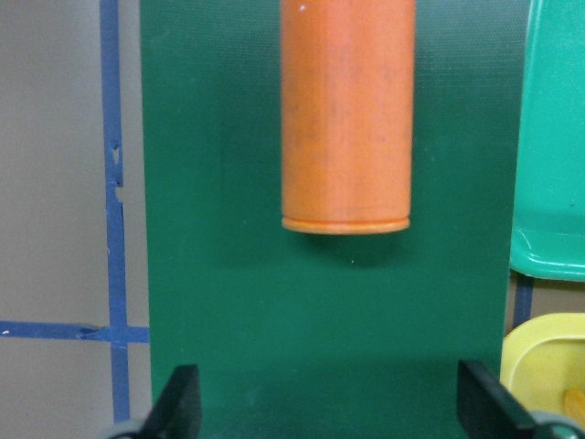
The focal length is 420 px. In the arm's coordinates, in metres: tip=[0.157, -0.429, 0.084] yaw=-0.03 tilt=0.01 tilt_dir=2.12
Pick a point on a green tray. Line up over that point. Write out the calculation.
Green tray: at (549, 203)
Where the gripper would land: (323, 353)
Offset right in the picture ≈ 0.132 m
Offset up in the picture ≈ 0.059 m
Picture right, in the arm's axes = (cos(yaw), sin(yaw)) = (cos(-0.03), sin(-0.03)) = (1.000, -0.030)
Picture up, in the arm's axes = (-sin(yaw), cos(yaw)) = (0.030, 1.000)
Move = offset right · picture right + offset up · picture up = 0.132 · (1.000, -0.030) + 0.059 · (0.030, 1.000) = (0.134, 0.055) m
Goal = tip + move = (0.157, -0.429) + (0.134, 0.055) = (0.291, -0.374) m
Length of the move = √(0.134² + 0.055²) = 0.145 m
Lined up already (within 0.02 m)? 0.145 ≥ 0.02, so no
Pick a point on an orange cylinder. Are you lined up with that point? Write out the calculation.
Orange cylinder: at (348, 50)
Where the gripper would land: (323, 353)
Offset right in the picture ≈ 0.007 m
Offset up in the picture ≈ 0.114 m
Picture right, in the arm's axes = (cos(yaw), sin(yaw)) = (cos(-0.03), sin(-0.03)) = (1.000, -0.030)
Picture up, in the arm's axes = (-sin(yaw), cos(yaw)) = (0.030, 1.000)
Move = offset right · picture right + offset up · picture up = 0.007 · (1.000, -0.030) + 0.114 · (0.030, 1.000) = (0.010, 0.114) m
Goal = tip + move = (0.157, -0.429) + (0.010, 0.114) = (0.167, -0.315) m
Length of the move = √(0.010² + 0.114²) = 0.114 m
Lined up (within 0.02 m)? 0.114 ≥ 0.02, so no
